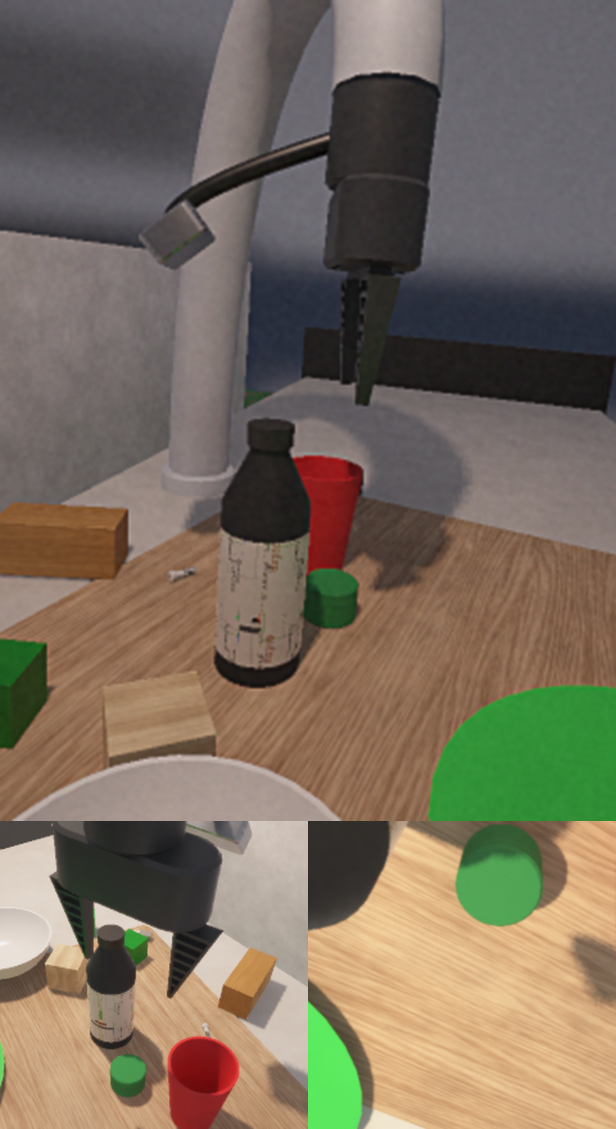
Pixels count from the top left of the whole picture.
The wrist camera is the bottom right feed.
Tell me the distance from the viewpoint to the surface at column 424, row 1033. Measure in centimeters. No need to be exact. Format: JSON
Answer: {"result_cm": 36}
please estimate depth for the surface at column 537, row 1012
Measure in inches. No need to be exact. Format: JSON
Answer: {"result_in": 13}
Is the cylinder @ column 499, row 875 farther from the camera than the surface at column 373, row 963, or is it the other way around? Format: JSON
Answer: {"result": "surface at column 373, row 963"}
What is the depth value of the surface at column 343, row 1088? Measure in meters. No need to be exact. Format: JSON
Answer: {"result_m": 0.38}
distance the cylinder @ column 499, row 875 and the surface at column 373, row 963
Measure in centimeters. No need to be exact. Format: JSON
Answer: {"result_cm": 11}
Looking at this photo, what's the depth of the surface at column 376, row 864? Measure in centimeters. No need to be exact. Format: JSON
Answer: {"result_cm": 17}
